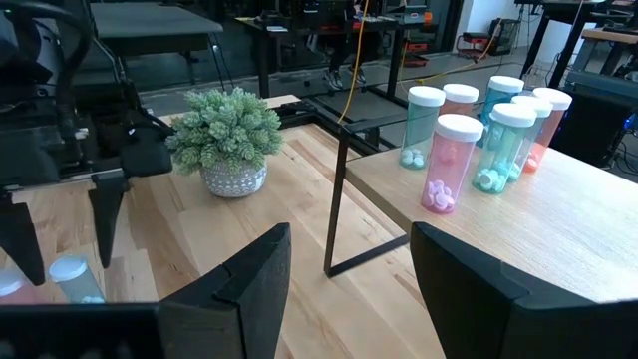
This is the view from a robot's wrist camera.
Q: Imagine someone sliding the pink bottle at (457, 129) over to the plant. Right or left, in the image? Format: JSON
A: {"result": "left"}
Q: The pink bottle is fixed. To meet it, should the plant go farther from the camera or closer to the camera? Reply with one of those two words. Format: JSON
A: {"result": "closer"}
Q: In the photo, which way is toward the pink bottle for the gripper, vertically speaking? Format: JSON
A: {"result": "up"}
